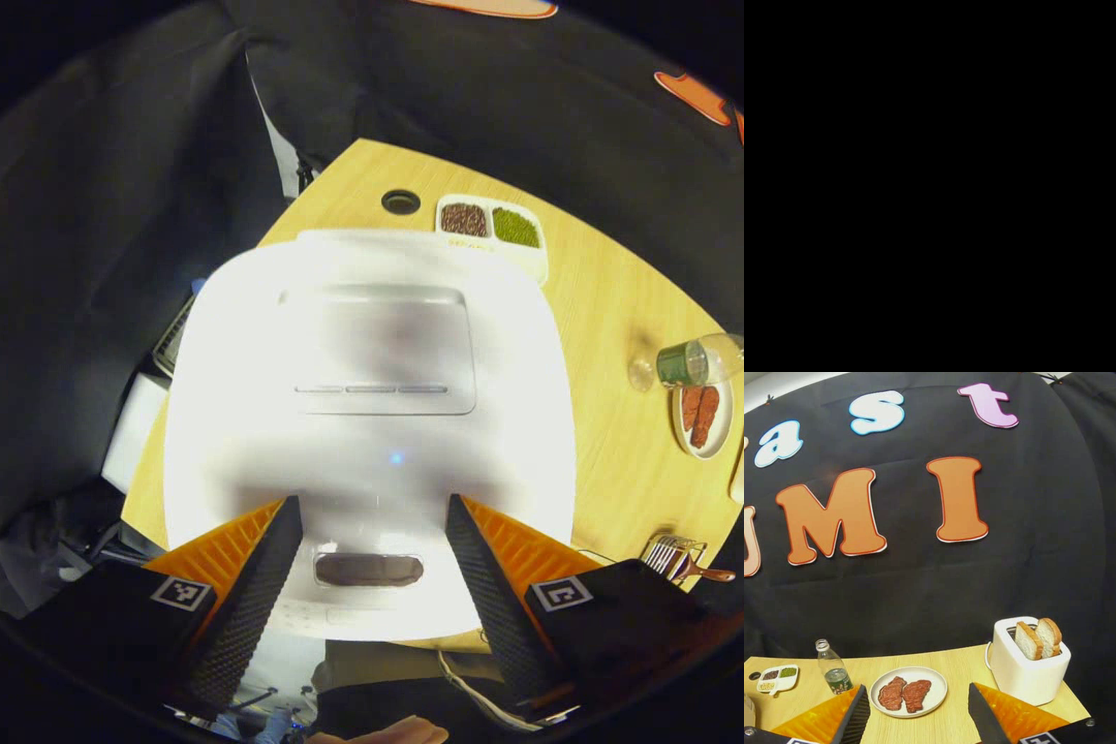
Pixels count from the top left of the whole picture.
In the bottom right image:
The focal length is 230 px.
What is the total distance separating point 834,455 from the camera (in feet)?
2.082

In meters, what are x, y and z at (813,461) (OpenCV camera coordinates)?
(-0.379, -0.390, 0.635)

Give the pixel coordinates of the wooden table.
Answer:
(953, 725)

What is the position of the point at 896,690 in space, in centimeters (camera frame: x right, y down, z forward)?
(-8.2, 38.2, 48.6)

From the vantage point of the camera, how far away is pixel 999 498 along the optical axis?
67.4 cm

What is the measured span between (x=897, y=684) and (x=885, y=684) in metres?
0.036

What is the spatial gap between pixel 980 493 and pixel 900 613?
1.687ft

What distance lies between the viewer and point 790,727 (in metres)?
0.063

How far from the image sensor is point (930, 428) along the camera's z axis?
63.0 centimetres

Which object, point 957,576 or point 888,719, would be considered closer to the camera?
point 888,719

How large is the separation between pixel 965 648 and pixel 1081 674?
591 mm

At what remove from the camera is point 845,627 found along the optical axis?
0.753m

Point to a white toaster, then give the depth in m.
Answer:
(1028, 666), 0.340 m

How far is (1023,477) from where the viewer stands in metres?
0.659

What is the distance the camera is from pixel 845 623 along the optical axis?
749 mm

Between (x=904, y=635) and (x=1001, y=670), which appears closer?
(x=1001, y=670)

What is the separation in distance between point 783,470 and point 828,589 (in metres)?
0.529

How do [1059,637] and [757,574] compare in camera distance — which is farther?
[757,574]

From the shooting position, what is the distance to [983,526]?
68.8 cm

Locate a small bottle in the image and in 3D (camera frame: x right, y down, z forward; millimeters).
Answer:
(833, 669), at (-220, 284, 425)
